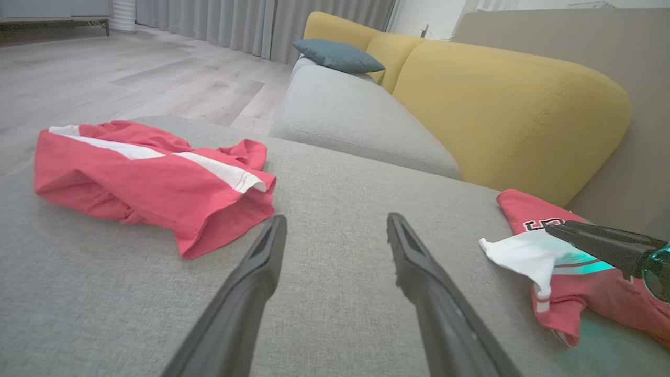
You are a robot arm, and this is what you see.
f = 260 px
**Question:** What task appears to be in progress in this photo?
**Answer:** The robot appears to be handling or picking up clothes left on a sofa.

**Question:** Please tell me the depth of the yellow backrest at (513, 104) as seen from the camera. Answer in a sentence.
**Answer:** The yellow backrest at (513, 104) is at a depth of 0.66 m.

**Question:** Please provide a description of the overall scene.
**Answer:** The photo shows a grey sofa with yellow backrests in a room with a pale floor and grey curtains. Two crumpled red and white pieces of clothing lie on the seat, and a dark blue pillow rests farther back. Gripper fingers are visible in the foreground, and part of another dark device appears at the right edge.

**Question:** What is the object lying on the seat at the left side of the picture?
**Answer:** A red and white garment

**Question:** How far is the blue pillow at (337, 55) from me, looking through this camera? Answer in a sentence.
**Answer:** By my estimate, the blue pillow at (337, 55) is 1.58 m from the camera.

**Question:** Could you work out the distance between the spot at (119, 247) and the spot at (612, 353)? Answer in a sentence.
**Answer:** The distance of the spot at (119, 247) from the spot at (612, 353) is about 0.49 m.

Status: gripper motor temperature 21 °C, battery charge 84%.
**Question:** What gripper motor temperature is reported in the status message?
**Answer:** The reported gripper motor temperature is 21 °C.

